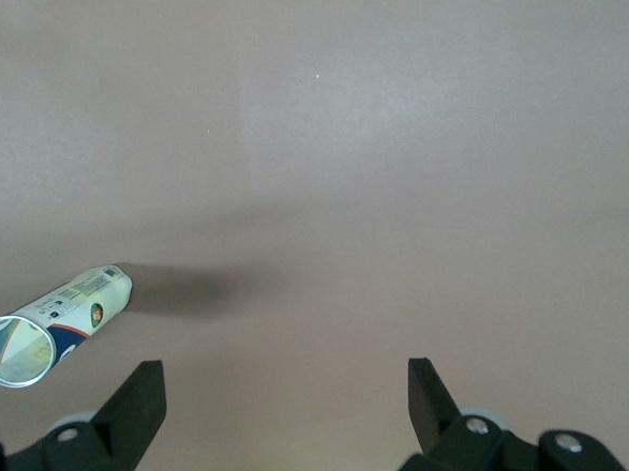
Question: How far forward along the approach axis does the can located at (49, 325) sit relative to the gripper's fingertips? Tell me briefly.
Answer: About 250 millimetres.

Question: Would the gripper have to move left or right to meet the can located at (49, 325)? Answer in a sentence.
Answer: That's left.

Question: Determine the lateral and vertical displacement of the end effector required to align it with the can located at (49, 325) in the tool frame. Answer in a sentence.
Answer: Move 257 millimetres to the left and 82 millimetres down.

